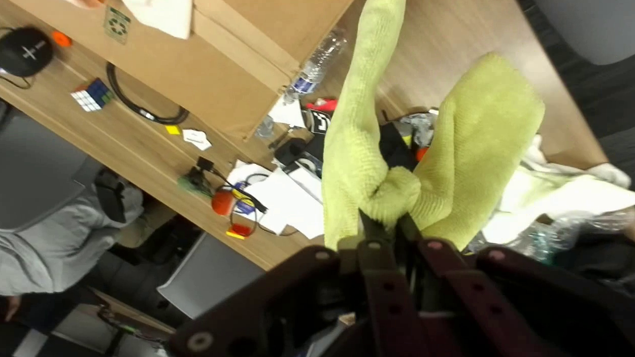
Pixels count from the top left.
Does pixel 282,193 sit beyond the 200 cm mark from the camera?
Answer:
no
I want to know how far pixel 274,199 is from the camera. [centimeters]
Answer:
roughly 116.1 cm
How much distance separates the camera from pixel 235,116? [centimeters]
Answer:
roughly 59.2 cm
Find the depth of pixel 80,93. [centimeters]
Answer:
roughly 96.8 cm
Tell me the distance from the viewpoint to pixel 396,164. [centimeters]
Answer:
roughly 81.2 cm
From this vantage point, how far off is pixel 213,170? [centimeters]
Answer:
roughly 116.6 cm
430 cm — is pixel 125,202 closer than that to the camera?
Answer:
yes
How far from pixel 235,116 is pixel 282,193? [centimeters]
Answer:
roughly 54.6 cm
